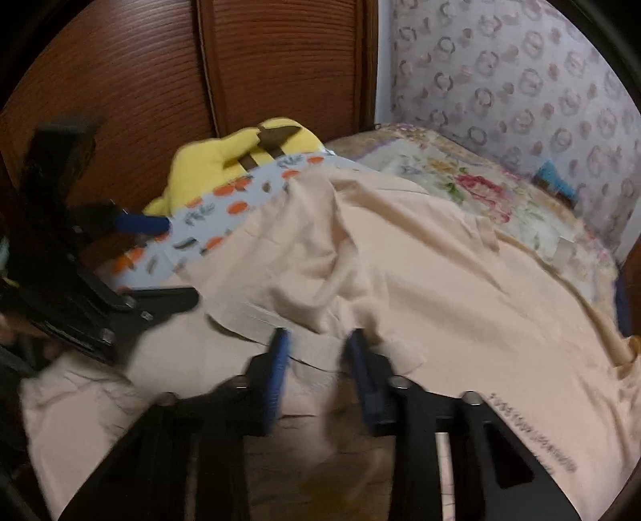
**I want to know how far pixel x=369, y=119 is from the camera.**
39.7 inches.

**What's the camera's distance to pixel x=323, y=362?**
4.0 inches.

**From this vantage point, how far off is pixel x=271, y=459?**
It's roughly 2.9 inches from the lens.

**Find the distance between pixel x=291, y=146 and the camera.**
Close to 16.3 inches.

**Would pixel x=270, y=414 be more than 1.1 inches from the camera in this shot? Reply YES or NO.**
YES.

